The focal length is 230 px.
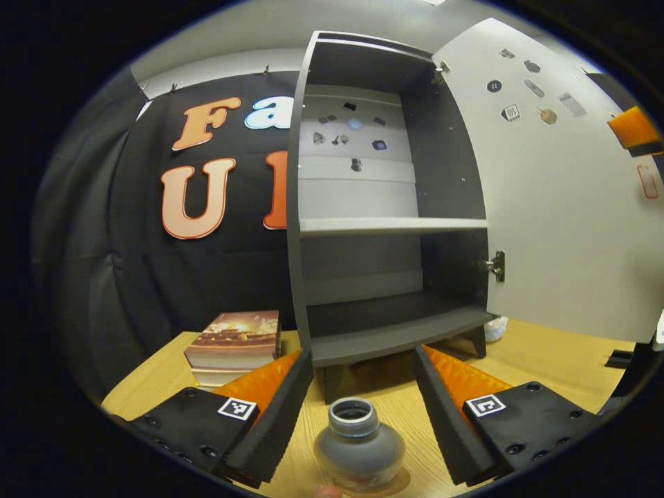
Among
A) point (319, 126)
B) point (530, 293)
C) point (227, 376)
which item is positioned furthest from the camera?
point (319, 126)

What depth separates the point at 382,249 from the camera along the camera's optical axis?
57.8 centimetres

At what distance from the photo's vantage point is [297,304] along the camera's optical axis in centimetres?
26.8

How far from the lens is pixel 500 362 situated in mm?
314

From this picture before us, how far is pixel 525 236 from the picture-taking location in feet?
0.84

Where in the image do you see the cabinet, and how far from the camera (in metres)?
(360,207), 0.585 metres

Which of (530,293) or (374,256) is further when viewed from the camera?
(374,256)

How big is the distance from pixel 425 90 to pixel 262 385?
31.23 inches

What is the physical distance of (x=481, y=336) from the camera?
1.123ft

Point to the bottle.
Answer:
(358, 449)

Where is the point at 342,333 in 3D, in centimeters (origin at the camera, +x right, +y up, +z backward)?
(1.6, -17.5, -37.5)

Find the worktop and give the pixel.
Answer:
(540, 353)

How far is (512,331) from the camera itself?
1.389 feet

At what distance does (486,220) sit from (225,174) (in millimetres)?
780

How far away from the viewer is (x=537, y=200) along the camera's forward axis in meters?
0.22

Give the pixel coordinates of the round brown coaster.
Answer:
(395, 482)

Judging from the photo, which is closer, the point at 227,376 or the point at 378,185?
the point at 227,376

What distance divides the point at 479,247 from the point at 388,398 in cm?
37.6

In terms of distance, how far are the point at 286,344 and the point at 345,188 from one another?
1.729 ft

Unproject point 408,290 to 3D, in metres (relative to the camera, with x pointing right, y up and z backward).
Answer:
(0.217, -0.135, -0.595)

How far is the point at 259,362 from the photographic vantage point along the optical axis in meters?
0.32
